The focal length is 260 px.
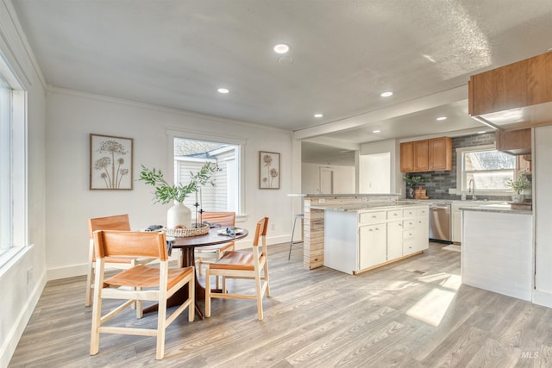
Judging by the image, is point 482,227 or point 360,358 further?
point 482,227

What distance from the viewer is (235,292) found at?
9.21 feet

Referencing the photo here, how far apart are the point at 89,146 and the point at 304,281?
330cm

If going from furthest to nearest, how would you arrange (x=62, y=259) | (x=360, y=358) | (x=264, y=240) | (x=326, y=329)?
(x=62, y=259)
(x=264, y=240)
(x=326, y=329)
(x=360, y=358)

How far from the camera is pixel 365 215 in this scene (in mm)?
3340

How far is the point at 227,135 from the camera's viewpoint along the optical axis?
4.62 meters

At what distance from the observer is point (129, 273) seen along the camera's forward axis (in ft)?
6.56

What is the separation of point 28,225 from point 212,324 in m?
1.91

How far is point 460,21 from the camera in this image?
6.18ft

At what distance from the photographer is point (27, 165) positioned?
2.33 metres

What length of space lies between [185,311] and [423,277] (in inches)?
112

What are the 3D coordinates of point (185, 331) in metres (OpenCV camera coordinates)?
(-0.72, 1.17, 2.04)

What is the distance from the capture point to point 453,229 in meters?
5.18

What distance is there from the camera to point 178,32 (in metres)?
2.03

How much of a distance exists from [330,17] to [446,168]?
496 cm

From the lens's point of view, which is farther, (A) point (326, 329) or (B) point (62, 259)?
(B) point (62, 259)

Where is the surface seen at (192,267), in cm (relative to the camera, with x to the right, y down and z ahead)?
(-72, 73, 223)

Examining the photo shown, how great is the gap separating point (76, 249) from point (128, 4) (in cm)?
308

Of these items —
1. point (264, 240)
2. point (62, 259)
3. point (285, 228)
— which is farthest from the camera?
point (285, 228)

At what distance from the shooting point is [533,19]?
1.85m

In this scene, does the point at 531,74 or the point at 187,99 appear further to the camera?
the point at 187,99

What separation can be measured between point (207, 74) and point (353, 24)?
1.60 metres

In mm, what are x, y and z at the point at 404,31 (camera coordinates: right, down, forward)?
(1003, -1196, 2004)
